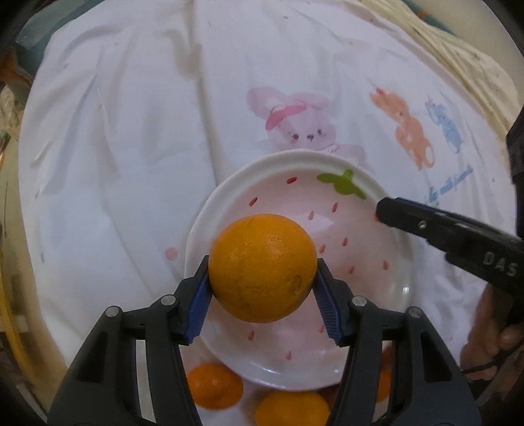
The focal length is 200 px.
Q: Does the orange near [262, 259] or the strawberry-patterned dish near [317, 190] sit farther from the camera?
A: The strawberry-patterned dish.
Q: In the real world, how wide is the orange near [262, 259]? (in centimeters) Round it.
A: 6 cm.
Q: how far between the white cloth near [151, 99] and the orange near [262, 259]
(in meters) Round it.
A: 0.20 m.
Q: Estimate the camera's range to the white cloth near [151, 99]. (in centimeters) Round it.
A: 16 cm.
